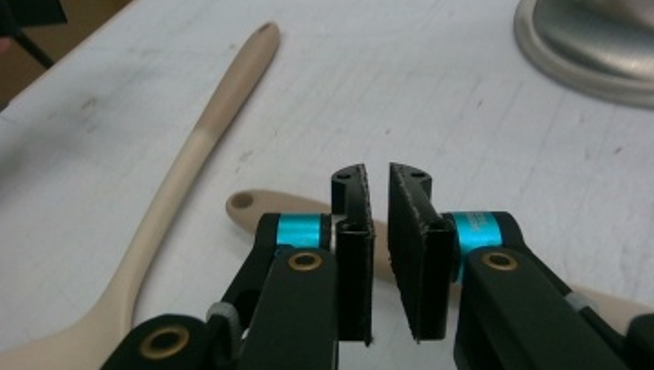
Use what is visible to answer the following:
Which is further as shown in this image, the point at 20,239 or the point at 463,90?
the point at 20,239

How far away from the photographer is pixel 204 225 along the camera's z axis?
205 mm

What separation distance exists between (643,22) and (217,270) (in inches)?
8.29

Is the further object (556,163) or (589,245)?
(556,163)

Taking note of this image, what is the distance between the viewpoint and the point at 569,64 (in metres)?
0.171

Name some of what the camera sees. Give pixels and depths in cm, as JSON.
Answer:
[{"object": "slotted spatula", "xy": [245, 206], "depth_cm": 18.2}, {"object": "steel utensil stand", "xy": [623, 48], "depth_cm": 15.8}, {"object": "beige skimmer spoon", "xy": [215, 121], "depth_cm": 23.7}]

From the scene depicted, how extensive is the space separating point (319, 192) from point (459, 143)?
6.7 cm

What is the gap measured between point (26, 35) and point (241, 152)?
1855 mm

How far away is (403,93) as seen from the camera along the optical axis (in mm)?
207

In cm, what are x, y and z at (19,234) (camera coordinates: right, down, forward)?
(-21.0, 3.4, 27.4)

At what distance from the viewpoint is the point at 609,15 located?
0.169m

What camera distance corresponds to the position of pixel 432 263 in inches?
2.81

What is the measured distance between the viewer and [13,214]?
29.7 centimetres

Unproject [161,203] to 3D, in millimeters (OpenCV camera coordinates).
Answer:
(-86, 9, 207)

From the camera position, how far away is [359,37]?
0.847 ft

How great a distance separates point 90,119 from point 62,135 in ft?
0.093

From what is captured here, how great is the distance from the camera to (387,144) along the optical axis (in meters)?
0.190

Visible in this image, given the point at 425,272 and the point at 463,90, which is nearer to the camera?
the point at 425,272
